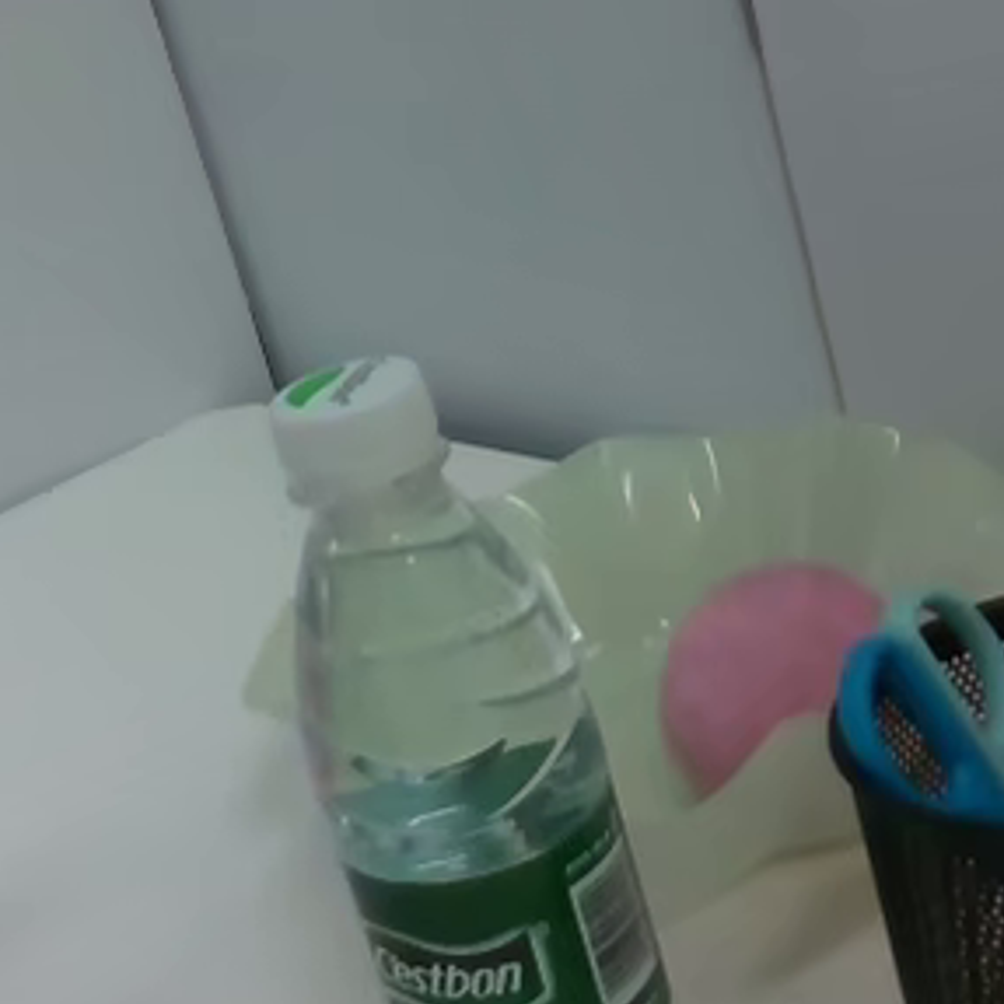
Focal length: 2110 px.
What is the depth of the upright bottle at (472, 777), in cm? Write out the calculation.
Physical size ≈ 5.8 cm
Edges: (325, 816), (602, 744)
Apparent size = √((602 - 325)² + (816 - 744)²) = 286 px
Distance = focal length · physical size / apparent size = 2110 · 5.8 / 286 = 42.8 cm
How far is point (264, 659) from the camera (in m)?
0.613
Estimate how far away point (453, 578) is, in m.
0.418
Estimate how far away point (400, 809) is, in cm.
42.3
